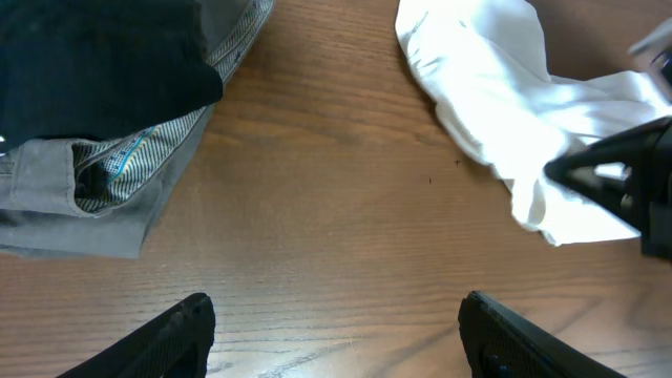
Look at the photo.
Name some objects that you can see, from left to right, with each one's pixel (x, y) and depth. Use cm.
- gray pants: [42, 214], 18.7 cm
- black cloth: [90, 69], 17.9 cm

